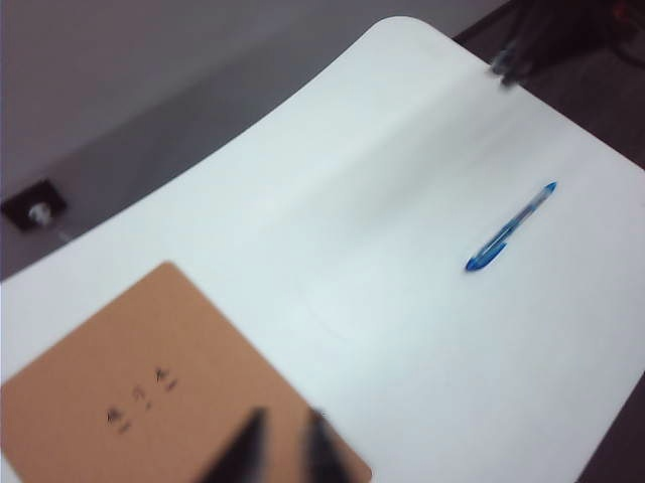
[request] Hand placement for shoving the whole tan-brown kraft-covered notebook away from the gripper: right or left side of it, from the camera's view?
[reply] Right
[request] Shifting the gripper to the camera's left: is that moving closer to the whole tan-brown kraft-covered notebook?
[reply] Yes
